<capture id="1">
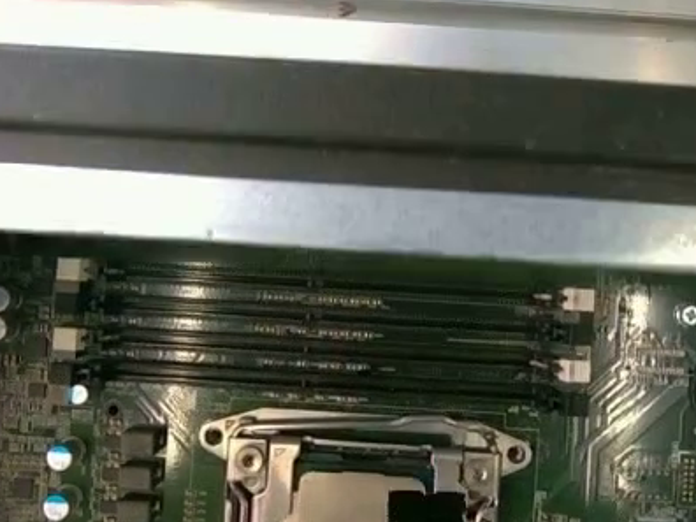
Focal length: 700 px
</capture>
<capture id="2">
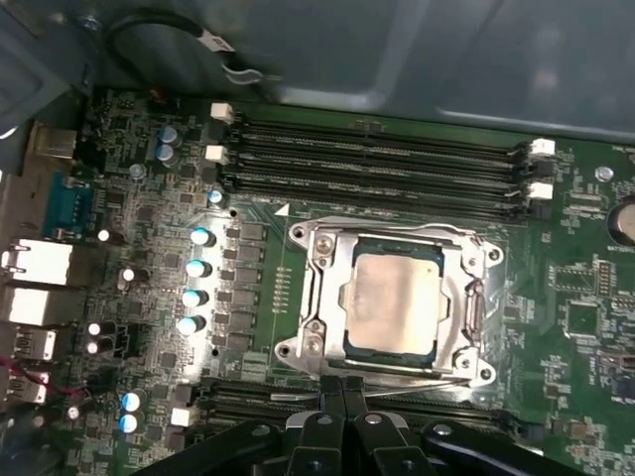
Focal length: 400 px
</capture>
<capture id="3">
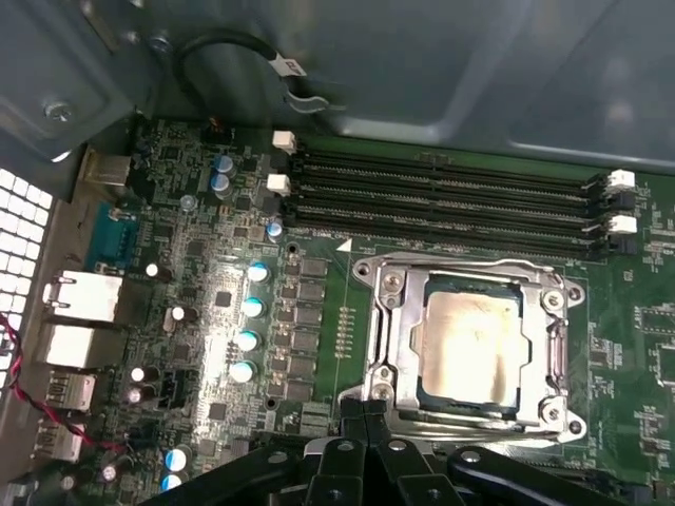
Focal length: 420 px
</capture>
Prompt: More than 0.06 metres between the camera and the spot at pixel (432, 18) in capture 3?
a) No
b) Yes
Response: b

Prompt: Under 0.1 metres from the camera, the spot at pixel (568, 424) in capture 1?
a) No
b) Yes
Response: a

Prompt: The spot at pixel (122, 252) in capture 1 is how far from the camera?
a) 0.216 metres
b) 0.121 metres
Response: a

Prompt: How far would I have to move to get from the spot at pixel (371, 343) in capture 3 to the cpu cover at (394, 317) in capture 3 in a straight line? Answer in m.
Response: 0.014 metres

